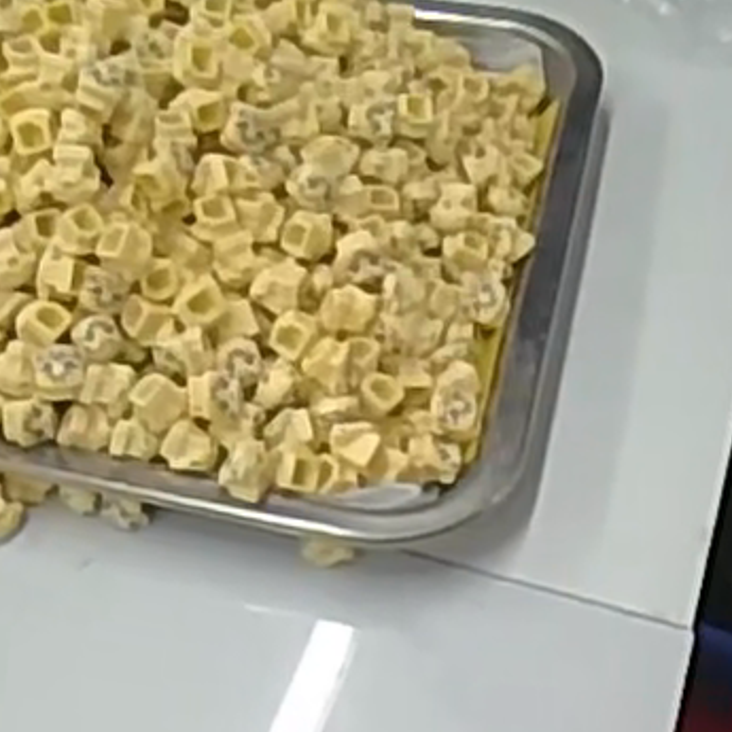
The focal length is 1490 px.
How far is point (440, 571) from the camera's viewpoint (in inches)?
16.60

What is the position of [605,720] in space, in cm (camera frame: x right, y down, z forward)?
(6.0, 9.0, 39.1)

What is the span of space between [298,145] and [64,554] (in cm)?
14.5

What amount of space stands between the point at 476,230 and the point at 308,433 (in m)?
0.097

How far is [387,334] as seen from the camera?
1.458 ft

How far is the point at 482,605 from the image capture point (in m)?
0.416

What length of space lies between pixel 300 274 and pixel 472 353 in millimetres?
66

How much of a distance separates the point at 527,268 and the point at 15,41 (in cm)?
17.4

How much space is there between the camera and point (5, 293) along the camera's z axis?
42.5 cm

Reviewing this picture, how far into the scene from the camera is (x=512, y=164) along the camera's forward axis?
1.672 ft

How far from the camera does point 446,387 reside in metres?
0.441

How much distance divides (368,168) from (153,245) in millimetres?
76

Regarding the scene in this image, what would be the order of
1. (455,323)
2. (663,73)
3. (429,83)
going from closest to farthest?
(455,323) → (429,83) → (663,73)

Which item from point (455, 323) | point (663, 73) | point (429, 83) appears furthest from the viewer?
point (663, 73)

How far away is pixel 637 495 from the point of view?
1.507 feet

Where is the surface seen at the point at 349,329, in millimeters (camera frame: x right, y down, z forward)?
(-5, -11, 439)

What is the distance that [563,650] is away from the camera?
408mm

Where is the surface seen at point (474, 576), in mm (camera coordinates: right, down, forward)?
(29, 58, 420)

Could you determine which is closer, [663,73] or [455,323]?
[455,323]

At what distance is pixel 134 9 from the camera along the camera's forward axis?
0.488 metres

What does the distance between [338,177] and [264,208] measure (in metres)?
0.031

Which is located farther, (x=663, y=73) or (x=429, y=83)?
(x=663, y=73)
